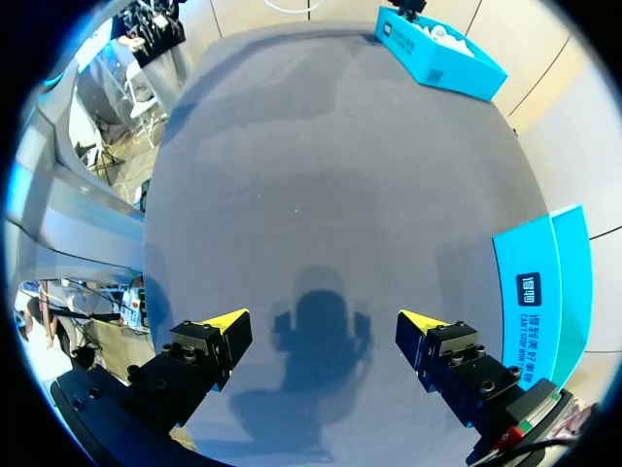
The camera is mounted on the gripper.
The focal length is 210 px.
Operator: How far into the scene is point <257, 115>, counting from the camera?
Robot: Depth: 33.1 cm.
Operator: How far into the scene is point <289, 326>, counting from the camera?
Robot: Depth: 25.5 cm.
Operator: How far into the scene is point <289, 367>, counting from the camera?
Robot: Depth: 24.2 cm.
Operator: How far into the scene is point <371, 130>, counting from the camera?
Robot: Depth: 32.5 cm.
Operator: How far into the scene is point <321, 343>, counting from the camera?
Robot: Depth: 25.0 cm.
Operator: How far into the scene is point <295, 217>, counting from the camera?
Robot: Depth: 28.7 cm.
